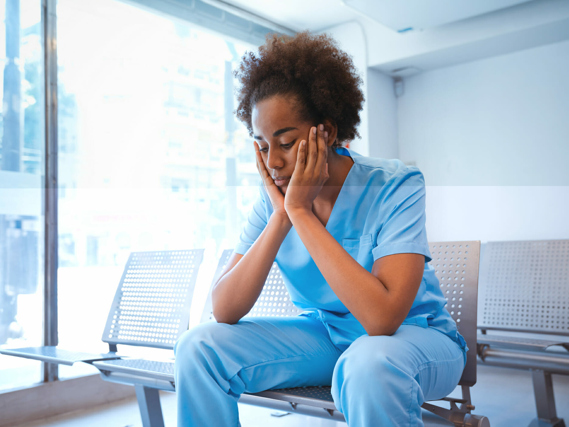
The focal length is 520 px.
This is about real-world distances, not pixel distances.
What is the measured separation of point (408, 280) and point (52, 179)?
2.16 m

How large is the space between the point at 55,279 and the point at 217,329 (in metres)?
1.80

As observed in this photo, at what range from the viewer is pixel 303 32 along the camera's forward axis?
1478mm

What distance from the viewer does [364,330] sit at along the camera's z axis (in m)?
1.24

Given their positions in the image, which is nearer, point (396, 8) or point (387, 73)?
point (396, 8)

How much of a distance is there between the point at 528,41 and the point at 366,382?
3310mm

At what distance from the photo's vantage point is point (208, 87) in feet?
11.7

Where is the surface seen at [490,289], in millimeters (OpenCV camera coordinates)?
(990, 365, 2502)

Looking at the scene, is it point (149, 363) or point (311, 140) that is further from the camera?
point (149, 363)

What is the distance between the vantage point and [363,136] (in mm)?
4013

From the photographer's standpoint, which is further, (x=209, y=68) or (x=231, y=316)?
(x=209, y=68)

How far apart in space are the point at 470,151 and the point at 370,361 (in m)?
3.27

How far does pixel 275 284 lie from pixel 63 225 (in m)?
1.43

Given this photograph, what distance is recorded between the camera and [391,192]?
1.20 m

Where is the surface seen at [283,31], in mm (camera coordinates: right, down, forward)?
(-10, -1442, 4087)

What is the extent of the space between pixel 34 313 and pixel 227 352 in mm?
1866

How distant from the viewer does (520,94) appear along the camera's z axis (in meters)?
3.64

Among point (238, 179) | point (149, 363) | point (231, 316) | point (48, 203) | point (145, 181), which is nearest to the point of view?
point (231, 316)

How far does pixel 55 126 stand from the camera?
104 inches

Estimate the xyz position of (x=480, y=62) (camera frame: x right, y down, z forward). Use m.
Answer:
(1.44, -1.12, 3.84)

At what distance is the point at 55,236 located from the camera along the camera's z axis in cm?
263

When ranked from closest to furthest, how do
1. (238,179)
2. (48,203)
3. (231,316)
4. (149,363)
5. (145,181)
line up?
(231,316) < (149,363) < (48,203) < (145,181) < (238,179)

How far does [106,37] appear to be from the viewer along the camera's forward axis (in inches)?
118
